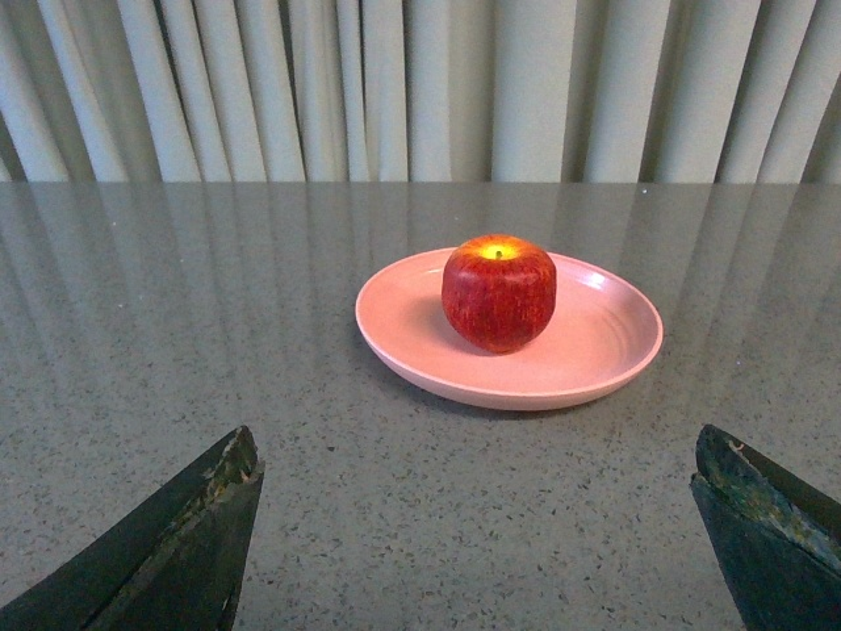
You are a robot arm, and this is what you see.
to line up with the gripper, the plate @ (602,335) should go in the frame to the left.
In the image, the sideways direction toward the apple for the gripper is right.
